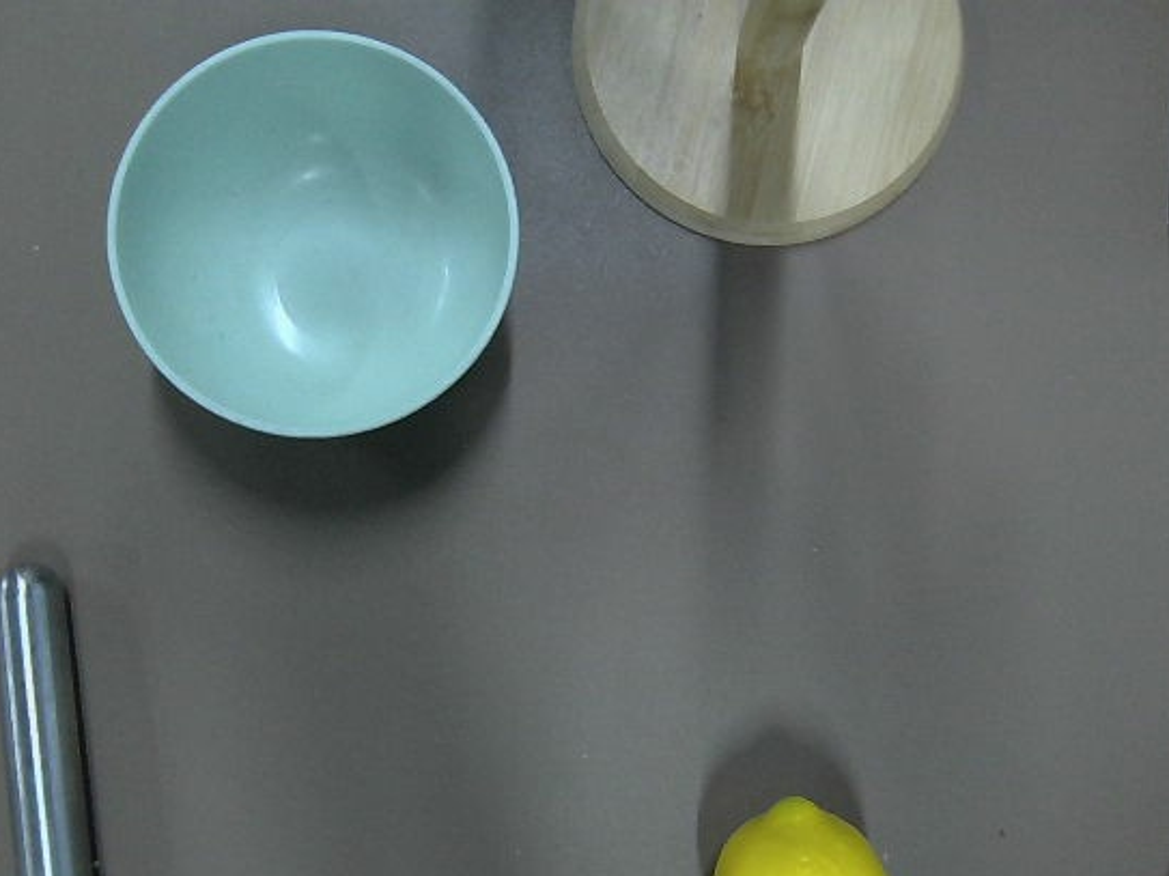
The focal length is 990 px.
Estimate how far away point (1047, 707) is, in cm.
38.3
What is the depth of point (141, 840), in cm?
37.6
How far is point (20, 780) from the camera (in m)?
0.358
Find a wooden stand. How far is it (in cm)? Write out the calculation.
Pixel: (767, 119)
Edges: (588, 122), (948, 122)
Size in pixels = 948 - 588 = 360 px
Actual size: about 13.6 cm
Distance from the camera = focal length * actual size / size in pixels = 990 * 13.6 / 360 = 37.4 cm
